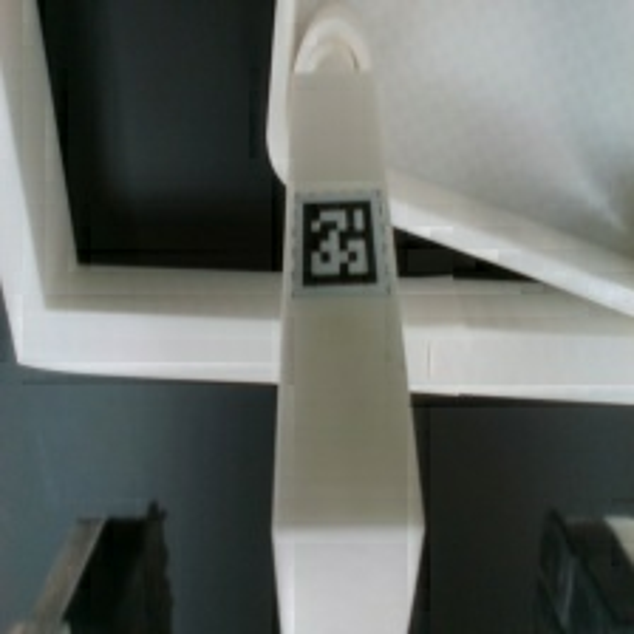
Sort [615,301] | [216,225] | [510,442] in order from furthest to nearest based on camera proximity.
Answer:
[510,442], [216,225], [615,301]

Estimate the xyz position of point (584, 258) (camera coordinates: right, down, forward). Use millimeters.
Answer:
(113, -13, 194)

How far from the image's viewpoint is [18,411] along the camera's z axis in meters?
0.271

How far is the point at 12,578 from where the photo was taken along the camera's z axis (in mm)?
311

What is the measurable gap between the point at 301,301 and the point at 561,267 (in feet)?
0.439

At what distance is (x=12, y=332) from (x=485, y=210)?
0.227 m

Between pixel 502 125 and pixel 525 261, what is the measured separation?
3.7 cm

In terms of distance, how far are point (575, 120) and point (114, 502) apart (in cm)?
28.3

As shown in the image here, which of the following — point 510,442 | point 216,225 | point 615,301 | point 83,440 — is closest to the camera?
point 615,301

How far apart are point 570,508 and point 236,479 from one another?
0.195 metres

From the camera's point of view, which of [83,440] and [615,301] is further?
[83,440]

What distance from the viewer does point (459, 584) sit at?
0.280 m

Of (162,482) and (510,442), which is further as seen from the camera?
(162,482)

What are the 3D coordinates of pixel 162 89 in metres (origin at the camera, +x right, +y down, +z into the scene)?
(-0.075, -0.059, 0.211)

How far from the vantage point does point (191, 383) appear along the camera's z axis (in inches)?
10.07

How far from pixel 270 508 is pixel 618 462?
0.651ft

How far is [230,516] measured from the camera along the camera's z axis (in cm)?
28.0

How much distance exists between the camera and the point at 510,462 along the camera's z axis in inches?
9.96

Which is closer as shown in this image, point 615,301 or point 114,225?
point 615,301

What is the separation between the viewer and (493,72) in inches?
7.65

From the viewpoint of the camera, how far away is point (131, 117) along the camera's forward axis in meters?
0.216

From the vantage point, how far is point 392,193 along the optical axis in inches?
7.77

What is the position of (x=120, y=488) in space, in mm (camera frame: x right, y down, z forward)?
(-126, 62, 281)
